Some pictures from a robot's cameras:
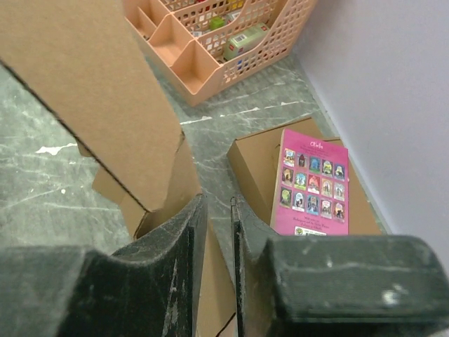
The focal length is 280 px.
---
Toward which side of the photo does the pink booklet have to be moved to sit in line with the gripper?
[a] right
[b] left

b

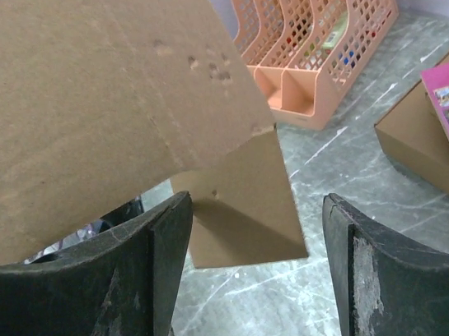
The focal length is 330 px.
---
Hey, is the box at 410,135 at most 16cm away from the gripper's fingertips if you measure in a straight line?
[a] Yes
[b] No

b

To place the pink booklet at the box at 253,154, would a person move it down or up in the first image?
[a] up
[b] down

a

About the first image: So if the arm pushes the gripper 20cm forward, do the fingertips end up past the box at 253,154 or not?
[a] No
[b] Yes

a

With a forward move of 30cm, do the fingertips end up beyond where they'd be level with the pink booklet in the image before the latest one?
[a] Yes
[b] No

a

